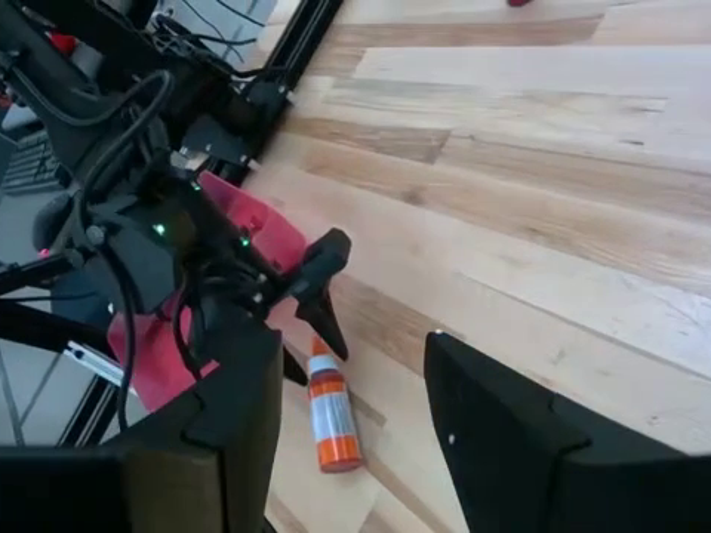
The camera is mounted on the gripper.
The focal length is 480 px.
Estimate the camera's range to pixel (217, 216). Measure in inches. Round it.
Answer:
15
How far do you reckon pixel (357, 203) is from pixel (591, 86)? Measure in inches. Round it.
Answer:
9
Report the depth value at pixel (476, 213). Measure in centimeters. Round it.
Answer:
43
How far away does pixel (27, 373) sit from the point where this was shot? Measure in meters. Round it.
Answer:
3.08
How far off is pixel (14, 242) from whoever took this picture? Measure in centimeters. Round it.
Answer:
104
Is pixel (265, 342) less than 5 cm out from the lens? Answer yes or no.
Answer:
no
